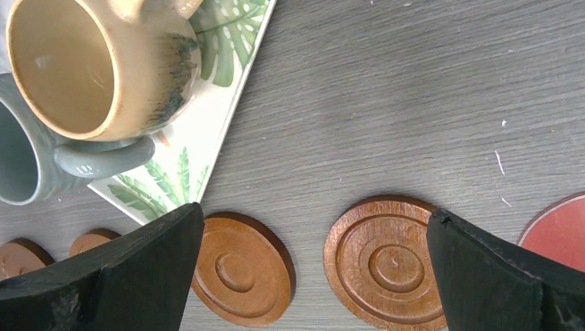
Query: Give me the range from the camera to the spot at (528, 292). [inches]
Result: Maybe 2.9 in.
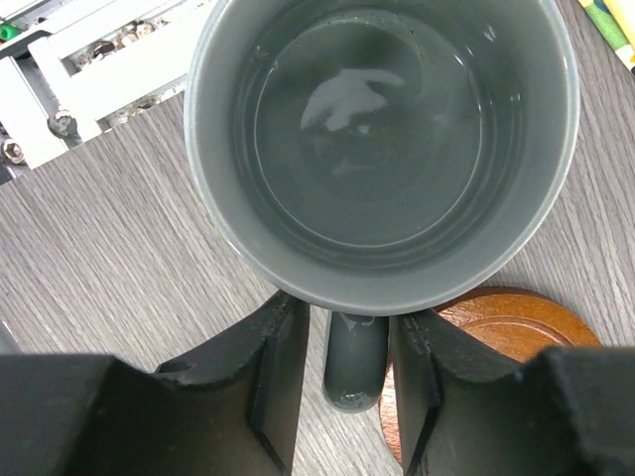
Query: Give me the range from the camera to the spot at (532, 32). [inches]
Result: Maybe 3.7 in.
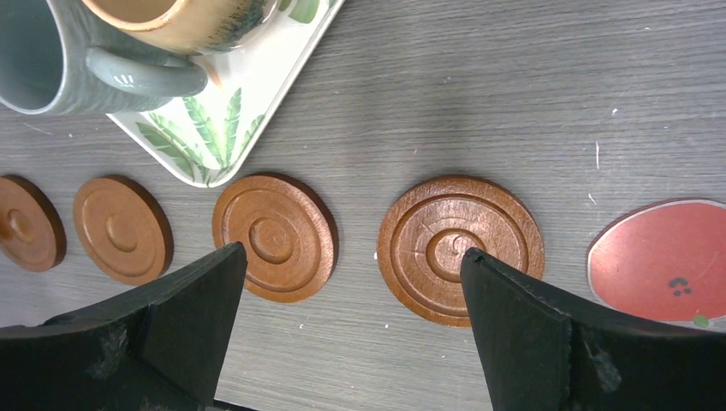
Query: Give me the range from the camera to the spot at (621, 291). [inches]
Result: Maybe 9.1 in.
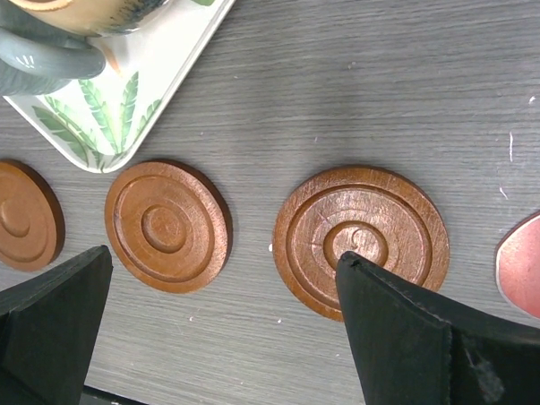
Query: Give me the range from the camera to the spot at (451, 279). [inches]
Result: Maybe 10.1 in.
